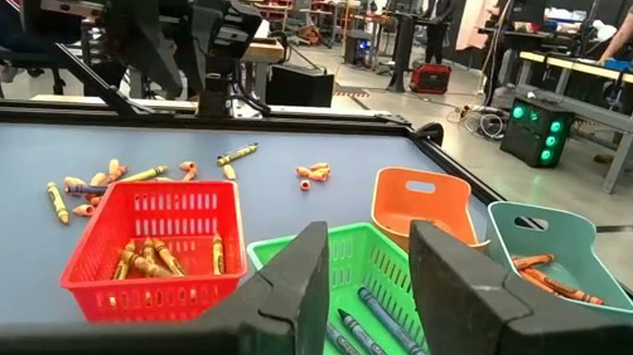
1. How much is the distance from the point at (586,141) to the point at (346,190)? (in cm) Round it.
482 cm
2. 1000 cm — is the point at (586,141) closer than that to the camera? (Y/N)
Y
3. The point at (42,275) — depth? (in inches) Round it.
13 in
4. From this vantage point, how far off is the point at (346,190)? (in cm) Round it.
55 cm
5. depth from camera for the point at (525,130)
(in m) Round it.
3.58 m
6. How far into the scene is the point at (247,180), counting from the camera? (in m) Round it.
0.55 m
